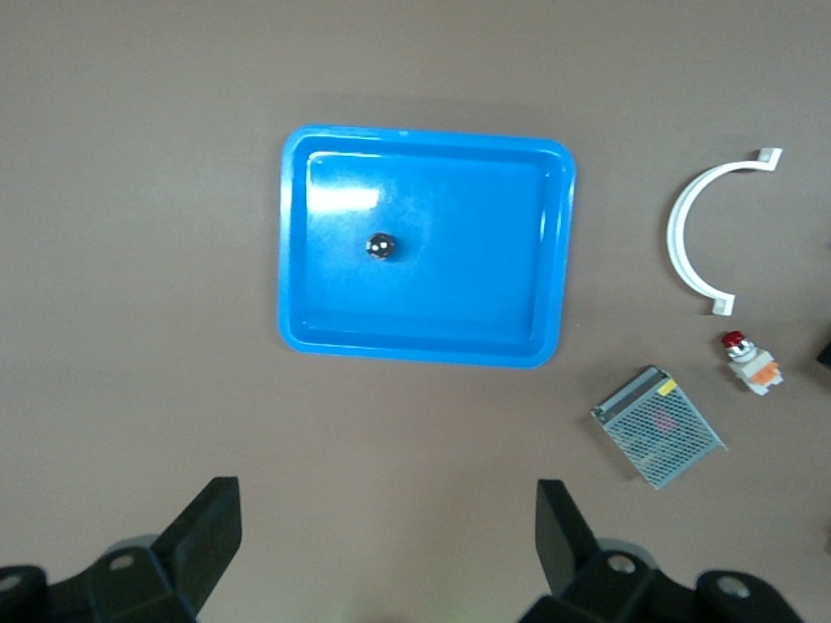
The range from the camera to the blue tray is 0.618 metres.
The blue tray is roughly 0.335 metres across.
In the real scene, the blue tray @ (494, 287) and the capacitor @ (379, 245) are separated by 0.152 metres, point to point.
